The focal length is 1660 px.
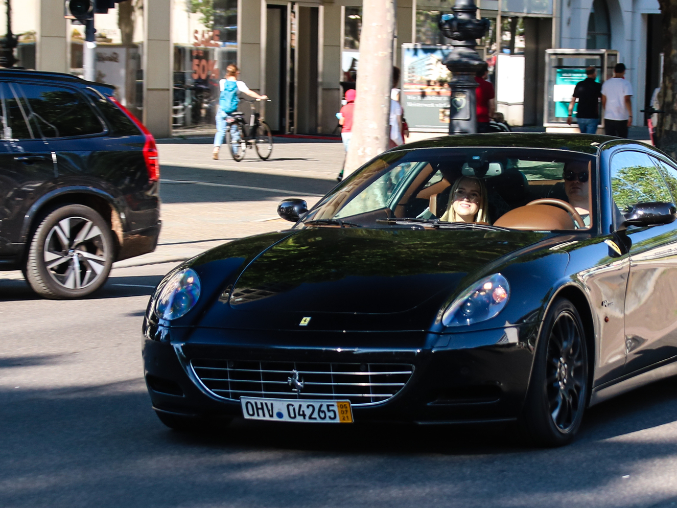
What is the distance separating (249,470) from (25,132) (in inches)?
272

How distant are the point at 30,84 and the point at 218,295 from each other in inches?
259

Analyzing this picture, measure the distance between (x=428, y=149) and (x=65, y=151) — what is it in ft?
17.8

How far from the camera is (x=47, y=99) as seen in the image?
13.4 m

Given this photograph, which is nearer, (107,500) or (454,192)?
(107,500)

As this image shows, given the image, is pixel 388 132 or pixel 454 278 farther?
pixel 388 132

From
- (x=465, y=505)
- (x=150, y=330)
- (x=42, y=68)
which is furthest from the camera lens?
(x=42, y=68)

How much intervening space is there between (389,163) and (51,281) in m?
5.38

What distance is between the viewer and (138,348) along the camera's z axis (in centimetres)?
1050

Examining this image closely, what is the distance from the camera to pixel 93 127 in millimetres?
13574

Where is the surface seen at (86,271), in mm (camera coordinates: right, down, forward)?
(-2031, 138, 13411)

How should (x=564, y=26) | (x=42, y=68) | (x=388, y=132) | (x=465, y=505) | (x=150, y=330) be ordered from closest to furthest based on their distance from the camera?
1. (x=465, y=505)
2. (x=150, y=330)
3. (x=388, y=132)
4. (x=42, y=68)
5. (x=564, y=26)

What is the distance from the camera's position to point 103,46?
3464cm

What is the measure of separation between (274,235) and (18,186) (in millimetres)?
5357

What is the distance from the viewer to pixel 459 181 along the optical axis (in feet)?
27.1

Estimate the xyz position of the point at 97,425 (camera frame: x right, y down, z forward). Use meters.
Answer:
(-1.14, 0.81, 7.89)

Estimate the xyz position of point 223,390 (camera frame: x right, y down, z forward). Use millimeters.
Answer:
(-487, 574, 7006)

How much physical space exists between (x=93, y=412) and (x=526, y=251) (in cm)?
236

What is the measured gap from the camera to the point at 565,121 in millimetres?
35222

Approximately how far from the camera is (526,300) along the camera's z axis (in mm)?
6984

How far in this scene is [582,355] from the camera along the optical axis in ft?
24.4

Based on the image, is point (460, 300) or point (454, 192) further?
point (454, 192)

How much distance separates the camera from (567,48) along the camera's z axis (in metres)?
43.6
